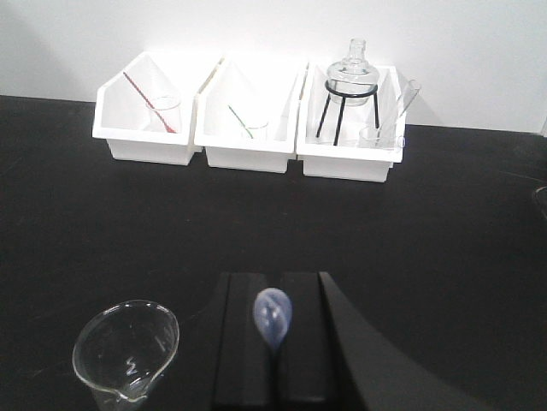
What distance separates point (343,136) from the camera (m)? Around 0.686 m.
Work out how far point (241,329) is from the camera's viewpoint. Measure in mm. Around 92 mm.
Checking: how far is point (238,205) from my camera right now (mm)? Around 601 mm.
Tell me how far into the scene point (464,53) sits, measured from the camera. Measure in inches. Around 28.6 in.
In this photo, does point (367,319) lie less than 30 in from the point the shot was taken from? Yes.
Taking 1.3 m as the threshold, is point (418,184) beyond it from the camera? No.
